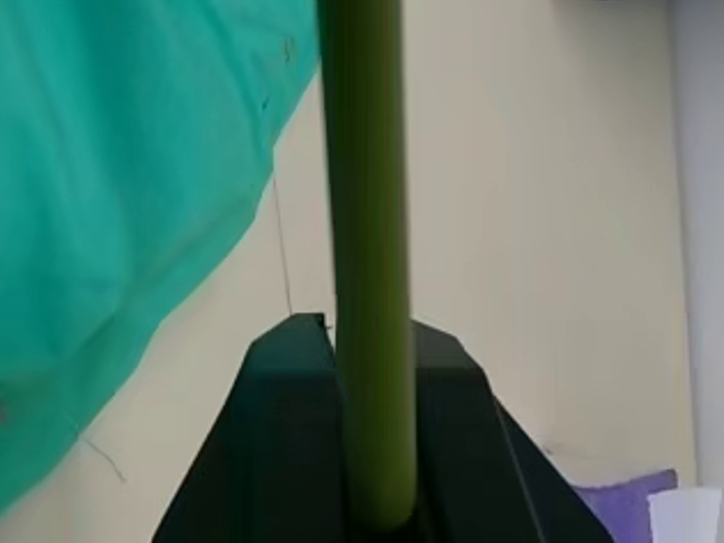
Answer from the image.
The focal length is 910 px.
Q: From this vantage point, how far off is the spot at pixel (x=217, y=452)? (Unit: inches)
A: Approx. 2.7 inches
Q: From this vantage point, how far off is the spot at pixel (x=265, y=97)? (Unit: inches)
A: Approx. 9.6 inches
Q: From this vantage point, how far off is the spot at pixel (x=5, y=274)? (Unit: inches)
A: Approx. 6.0 inches
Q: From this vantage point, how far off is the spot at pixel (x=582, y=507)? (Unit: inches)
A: Approx. 2.7 inches
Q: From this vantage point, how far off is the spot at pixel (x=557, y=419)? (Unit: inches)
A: Approx. 17.8 inches
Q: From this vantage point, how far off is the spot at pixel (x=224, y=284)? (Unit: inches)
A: Approx. 9.4 inches
